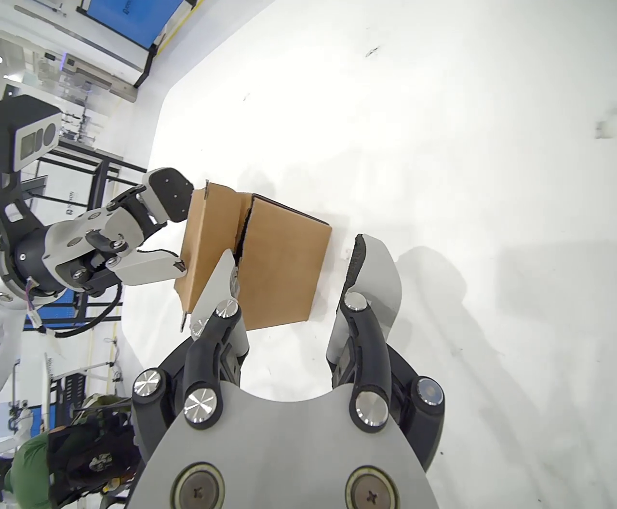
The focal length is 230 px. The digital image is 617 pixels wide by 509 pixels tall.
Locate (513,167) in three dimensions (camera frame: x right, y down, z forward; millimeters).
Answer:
(118, -41, 112)

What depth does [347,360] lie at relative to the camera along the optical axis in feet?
0.232

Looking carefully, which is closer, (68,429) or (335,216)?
(335,216)

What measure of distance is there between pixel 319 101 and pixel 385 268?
193mm

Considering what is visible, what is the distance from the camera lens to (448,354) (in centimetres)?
12.2

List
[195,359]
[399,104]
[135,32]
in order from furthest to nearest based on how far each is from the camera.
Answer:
[135,32] > [399,104] > [195,359]

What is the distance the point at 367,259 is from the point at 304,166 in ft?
0.500

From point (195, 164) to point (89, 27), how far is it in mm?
3658

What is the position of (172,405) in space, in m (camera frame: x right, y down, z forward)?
(-0.035, 0.047, 0.066)

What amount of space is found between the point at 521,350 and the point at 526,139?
108mm

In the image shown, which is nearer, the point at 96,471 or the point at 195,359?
the point at 195,359

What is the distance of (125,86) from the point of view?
2873mm

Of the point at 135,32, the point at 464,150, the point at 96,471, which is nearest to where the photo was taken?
the point at 464,150

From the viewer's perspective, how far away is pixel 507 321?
0.348 ft

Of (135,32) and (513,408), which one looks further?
(135,32)

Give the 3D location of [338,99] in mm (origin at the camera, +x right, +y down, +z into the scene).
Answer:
(40, -129, 199)

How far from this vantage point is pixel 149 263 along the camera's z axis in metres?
0.154

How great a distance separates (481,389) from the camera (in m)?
0.109

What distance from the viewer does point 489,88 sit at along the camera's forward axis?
122 millimetres

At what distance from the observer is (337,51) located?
0.676 feet

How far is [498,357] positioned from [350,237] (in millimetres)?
111

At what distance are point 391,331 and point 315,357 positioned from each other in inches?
2.64

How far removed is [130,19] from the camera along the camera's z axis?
2.256 metres
